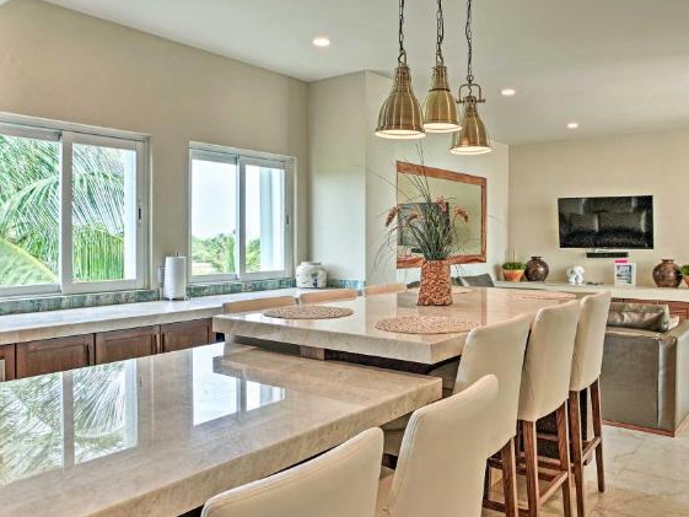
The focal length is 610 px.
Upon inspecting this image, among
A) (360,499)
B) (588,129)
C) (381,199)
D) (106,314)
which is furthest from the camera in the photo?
(588,129)

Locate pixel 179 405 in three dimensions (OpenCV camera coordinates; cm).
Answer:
(-38, 34, 143)

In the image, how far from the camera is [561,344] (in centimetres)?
234

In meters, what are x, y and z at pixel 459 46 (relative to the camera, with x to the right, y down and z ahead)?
(0.84, -1.55, 4.37)

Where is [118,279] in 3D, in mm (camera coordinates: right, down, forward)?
(-1530, 140, 4158)

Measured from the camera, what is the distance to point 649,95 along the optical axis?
5.88m

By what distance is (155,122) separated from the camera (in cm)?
430

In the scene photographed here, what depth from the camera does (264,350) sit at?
226cm

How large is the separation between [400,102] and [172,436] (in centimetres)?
204

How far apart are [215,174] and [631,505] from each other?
3591 mm

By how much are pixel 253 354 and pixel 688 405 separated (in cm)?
366

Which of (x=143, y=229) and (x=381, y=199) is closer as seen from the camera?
(x=143, y=229)

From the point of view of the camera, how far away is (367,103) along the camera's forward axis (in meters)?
5.13

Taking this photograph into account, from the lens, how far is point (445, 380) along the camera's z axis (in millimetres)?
2250

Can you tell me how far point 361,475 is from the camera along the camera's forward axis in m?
0.99

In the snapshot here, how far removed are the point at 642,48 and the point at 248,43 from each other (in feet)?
9.59

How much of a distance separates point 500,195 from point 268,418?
774 centimetres

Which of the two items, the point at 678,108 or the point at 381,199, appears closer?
the point at 381,199

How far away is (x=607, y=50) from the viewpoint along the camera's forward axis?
4.50 metres

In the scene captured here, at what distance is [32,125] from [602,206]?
22.8 ft

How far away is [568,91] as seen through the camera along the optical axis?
5721mm

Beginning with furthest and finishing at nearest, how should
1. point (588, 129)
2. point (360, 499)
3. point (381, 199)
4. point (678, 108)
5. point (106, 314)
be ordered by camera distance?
1. point (588, 129)
2. point (678, 108)
3. point (381, 199)
4. point (106, 314)
5. point (360, 499)
